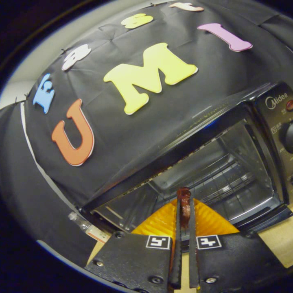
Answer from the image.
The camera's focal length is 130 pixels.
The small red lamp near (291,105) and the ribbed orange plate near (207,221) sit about 140mm from each other.
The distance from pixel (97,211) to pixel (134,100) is 448mm.
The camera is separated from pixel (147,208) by 257mm.
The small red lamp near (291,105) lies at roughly 52mm from the camera.
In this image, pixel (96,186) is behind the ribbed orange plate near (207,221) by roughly 493mm.
